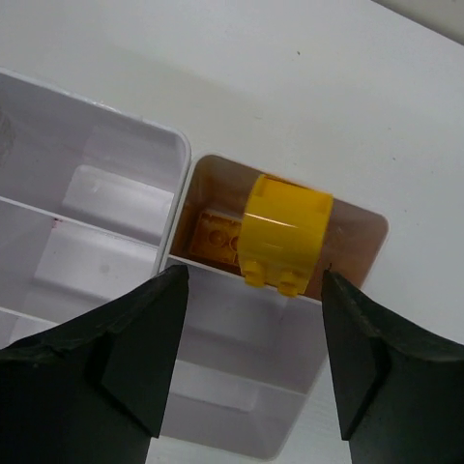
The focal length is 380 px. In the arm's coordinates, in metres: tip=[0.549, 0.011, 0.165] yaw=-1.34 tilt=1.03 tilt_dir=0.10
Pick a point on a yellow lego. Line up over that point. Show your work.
Yellow lego: pixel (287, 233)
Where the gripper would land: (244, 278)
Gap right in the image ~ 0.012 m
Gap up in the image ~ 0.018 m
Image right, in the arm's axes = (cos(yaw), sin(yaw)) = (cos(-1.34), sin(-1.34)) = (0.229, -0.973)
Image up, in the arm's axes = (-sin(yaw), cos(yaw)) = (0.973, 0.229)
Move = gap right * image right + gap up * image up = 0.012 * (0.229, -0.973) + 0.018 * (0.973, 0.229) = (0.020, -0.008) m
Target = tip + move = (0.549, 0.011) + (0.020, -0.008) = (0.569, 0.003) m
Length of the move = sqrt(0.020**2 + (-0.008)**2) = 0.022 m
Lined up to begin with (within 0.02 m)? 0.022 >= 0.02, so no
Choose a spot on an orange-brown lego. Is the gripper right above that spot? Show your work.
Orange-brown lego: pixel (212, 237)
Where the gripper would land: (244, 278)
Gap right in the image ~ -0.008 m
Gap up in the image ~ 0.031 m
Image right, in the arm's axes = (cos(yaw), sin(yaw)) = (cos(-1.34), sin(-1.34)) = (0.229, -0.973)
Image up, in the arm's axes = (-sin(yaw), cos(yaw)) = (0.973, 0.229)
Move = gap right * image right + gap up * image up = -0.008 * (0.229, -0.973) + 0.031 * (0.973, 0.229) = (0.028, 0.015) m
Target = tip + move = (0.549, 0.011) + (0.028, 0.015) = (0.577, 0.026) m
Length of the move = sqrt(0.028**2 + 0.015**2) = 0.032 m
Lined up (within 0.02 m)? 0.032 >= 0.02, so no
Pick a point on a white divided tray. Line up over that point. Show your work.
White divided tray: pixel (104, 198)
Where the gripper would land: (244, 278)
Gap right in the image ~ -0.086 m
Gap up in the image ~ 0.058 m
Image right, in the arm's axes = (cos(yaw), sin(yaw)) = (cos(-1.34), sin(-1.34)) = (0.229, -0.973)
Image up, in the arm's axes = (-sin(yaw), cos(yaw)) = (0.973, 0.229)
Move = gap right * image right + gap up * image up = -0.086 * (0.229, -0.973) + 0.058 * (0.973, 0.229) = (0.037, 0.097) m
Target = tip + move = (0.549, 0.011) + (0.037, 0.097) = (0.586, 0.108) m
Length of the move = sqrt(0.037**2 + 0.097**2) = 0.104 m
Lined up to begin with (within 0.02 m)? 0.104 >= 0.02, so no
